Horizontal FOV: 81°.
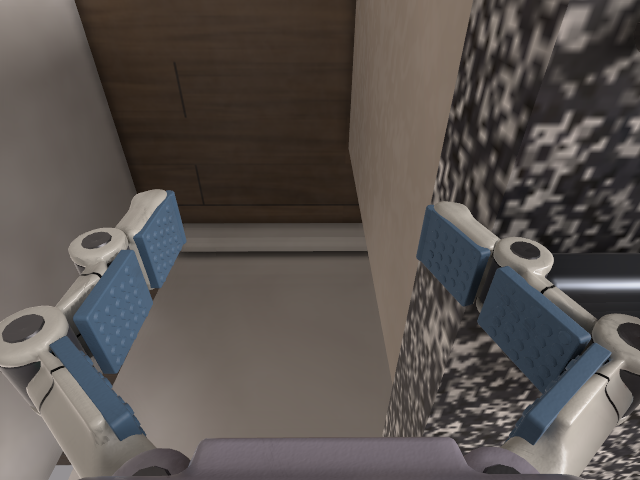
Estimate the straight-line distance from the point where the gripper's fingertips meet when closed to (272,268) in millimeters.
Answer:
1041

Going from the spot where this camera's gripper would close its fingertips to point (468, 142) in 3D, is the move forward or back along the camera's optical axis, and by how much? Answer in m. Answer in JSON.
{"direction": "forward", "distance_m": 0.022}

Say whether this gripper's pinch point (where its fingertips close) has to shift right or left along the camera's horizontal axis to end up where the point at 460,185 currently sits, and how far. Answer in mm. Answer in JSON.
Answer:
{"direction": "right", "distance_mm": 63}

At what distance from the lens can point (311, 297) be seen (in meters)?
1.065

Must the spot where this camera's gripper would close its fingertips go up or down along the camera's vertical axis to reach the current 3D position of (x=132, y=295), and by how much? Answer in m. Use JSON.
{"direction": "down", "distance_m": 0.024}

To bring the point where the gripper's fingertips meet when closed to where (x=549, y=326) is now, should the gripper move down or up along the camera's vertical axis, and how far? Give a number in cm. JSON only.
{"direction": "down", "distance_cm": 2.9}

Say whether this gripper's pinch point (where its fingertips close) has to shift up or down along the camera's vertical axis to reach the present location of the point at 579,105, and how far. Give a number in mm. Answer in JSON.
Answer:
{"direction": "up", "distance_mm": 32}

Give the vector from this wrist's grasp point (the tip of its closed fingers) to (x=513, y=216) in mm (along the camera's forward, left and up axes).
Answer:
(-3, -70, 0)

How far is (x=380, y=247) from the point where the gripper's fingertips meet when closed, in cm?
42.2

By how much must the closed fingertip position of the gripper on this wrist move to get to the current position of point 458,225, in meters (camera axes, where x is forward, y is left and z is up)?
(-0.024, -0.042, -0.004)

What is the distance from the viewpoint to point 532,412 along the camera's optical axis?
68 millimetres

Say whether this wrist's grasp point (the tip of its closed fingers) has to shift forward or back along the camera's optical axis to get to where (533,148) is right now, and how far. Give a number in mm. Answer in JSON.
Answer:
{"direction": "back", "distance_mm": 18}

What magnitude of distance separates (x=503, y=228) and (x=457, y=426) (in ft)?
0.478

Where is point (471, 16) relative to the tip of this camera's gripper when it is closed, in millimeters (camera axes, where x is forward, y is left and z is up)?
(18, -63, 85)

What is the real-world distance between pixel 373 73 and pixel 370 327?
0.621 metres

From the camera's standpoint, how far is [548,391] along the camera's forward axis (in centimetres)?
7.2

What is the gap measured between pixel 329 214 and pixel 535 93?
1.114 metres

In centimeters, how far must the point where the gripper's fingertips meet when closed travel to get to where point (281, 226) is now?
109.5

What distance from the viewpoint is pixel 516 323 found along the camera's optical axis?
0.321 ft

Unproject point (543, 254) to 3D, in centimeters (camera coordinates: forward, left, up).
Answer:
(10.3, -6.1, -0.4)
